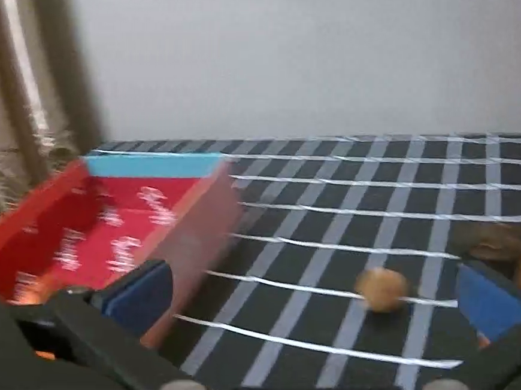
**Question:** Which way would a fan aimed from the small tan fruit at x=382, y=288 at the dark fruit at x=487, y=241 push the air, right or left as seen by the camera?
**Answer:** right

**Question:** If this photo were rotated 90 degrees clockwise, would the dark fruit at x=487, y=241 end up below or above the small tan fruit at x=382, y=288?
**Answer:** below

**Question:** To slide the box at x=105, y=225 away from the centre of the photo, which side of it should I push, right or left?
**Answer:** right

